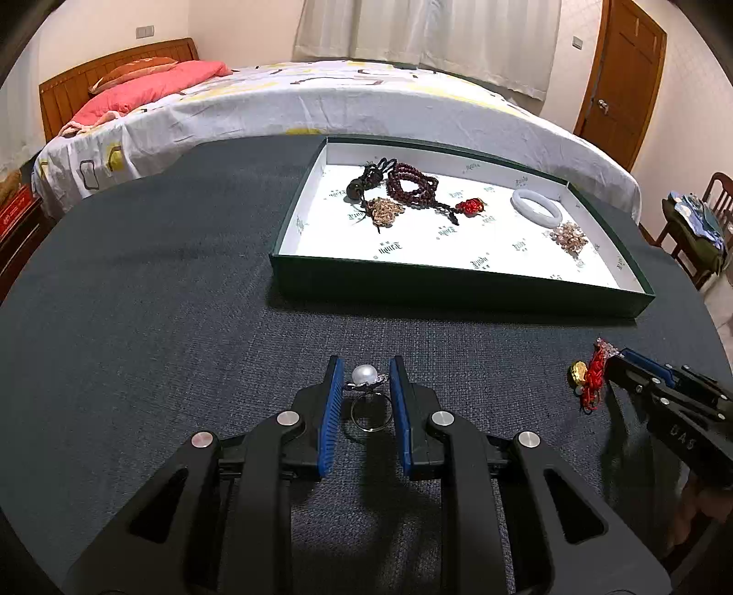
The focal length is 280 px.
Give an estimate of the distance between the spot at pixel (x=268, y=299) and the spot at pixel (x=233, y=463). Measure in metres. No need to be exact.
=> Roughly 0.12 metres.
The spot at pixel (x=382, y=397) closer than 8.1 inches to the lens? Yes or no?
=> yes
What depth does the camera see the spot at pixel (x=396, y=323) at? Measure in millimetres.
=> Roughly 166 millimetres from the viewpoint.
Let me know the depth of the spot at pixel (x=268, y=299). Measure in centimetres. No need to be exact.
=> About 17 centimetres from the camera.
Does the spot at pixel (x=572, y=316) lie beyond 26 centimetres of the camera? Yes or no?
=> no
